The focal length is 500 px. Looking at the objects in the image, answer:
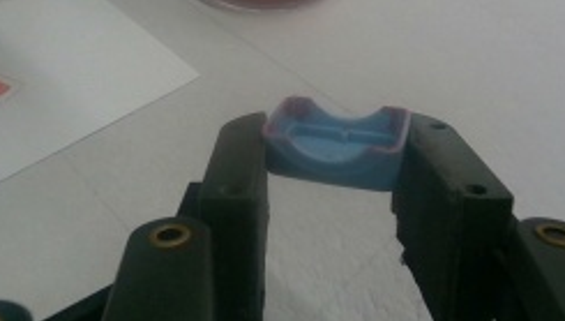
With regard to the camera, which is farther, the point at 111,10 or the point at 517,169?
the point at 111,10

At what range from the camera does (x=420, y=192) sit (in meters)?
0.08

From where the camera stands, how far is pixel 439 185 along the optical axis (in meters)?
0.07

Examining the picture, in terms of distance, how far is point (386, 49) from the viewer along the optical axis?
0.726ft

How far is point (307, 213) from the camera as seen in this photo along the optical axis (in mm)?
163

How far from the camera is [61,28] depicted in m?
0.22

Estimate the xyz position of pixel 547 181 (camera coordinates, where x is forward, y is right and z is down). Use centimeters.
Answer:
(17.7, 9.4, 0.7)

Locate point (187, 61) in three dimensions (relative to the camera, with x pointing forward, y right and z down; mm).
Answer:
(209, -40, -42)

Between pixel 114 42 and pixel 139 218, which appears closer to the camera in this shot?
pixel 139 218

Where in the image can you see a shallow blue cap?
[335,146]

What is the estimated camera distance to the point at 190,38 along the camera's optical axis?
0.22 m

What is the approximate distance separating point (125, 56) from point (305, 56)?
0.250 ft

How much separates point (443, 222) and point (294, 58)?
0.493 ft

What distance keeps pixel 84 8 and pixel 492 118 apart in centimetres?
18.7

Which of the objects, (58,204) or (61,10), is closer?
(58,204)

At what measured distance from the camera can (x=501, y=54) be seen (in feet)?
0.73

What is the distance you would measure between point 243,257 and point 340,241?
88 millimetres

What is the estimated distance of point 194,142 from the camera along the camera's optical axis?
0.591 feet
